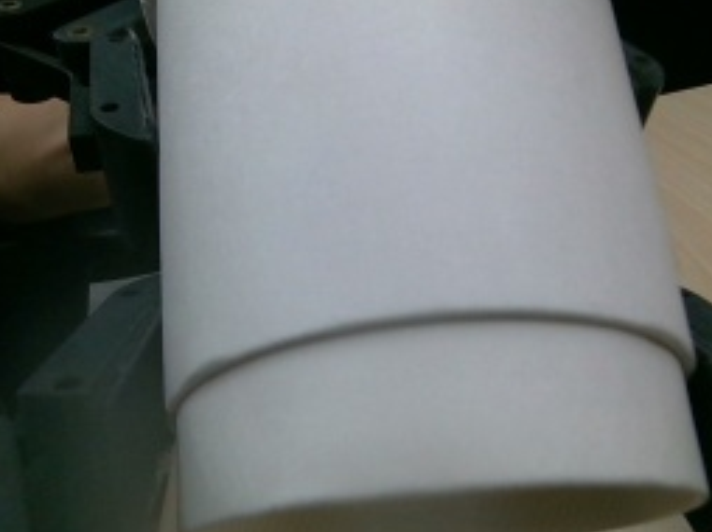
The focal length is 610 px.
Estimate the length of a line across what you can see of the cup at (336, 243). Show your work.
True span ≈ 5.8 cm
Edges: (160, 252), (662, 227)
Span in pixels = √((662 − 160)² + (252 − 227)²) = 503 px
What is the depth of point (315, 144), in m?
0.06
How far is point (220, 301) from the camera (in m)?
0.06
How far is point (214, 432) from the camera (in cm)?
6.1
